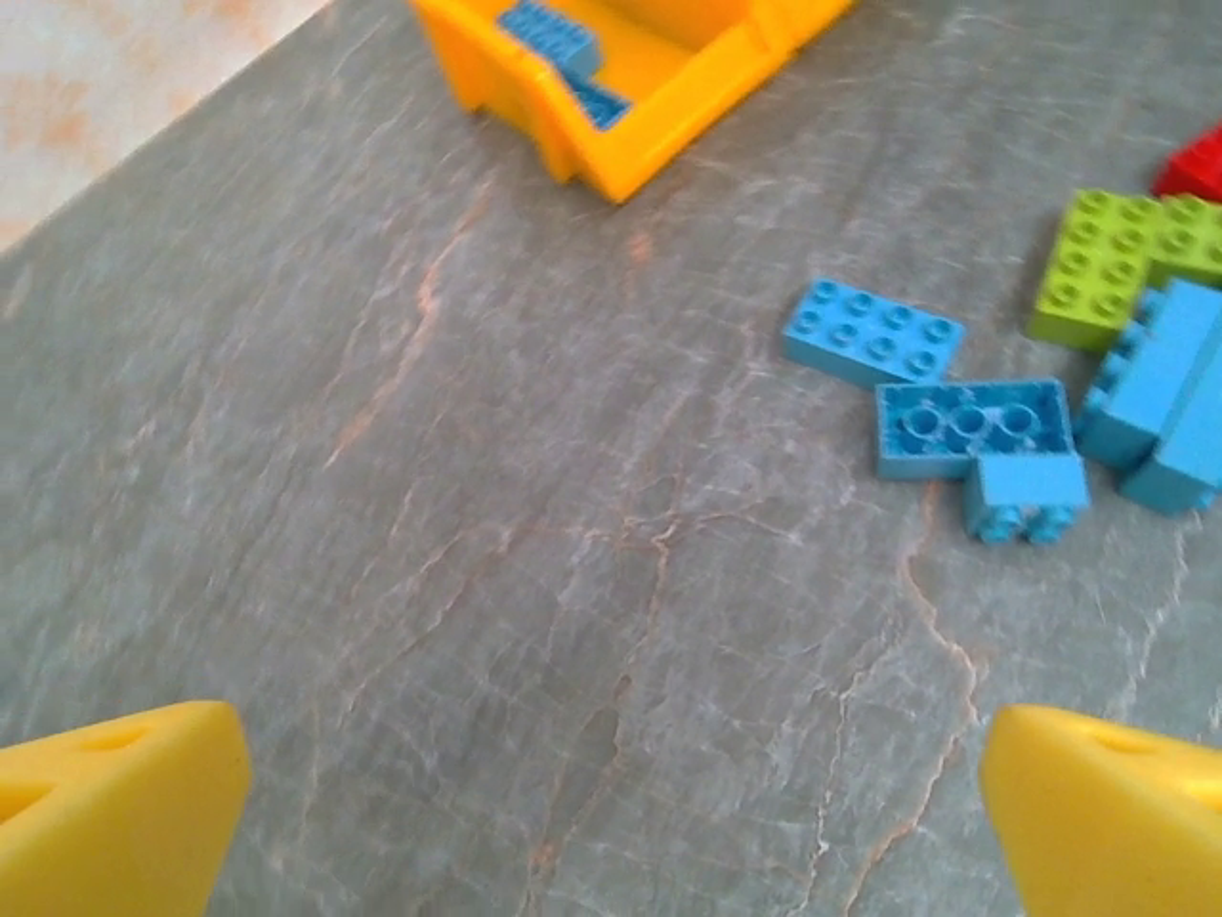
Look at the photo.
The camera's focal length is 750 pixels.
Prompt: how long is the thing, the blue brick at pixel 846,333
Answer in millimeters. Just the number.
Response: 63

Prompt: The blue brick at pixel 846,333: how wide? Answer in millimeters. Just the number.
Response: 36

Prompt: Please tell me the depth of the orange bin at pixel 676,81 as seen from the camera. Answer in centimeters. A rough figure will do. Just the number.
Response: 35

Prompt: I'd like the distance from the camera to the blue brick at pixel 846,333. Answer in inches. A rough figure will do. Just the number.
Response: 12

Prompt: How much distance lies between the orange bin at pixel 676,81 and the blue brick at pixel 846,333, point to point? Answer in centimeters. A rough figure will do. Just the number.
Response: 15

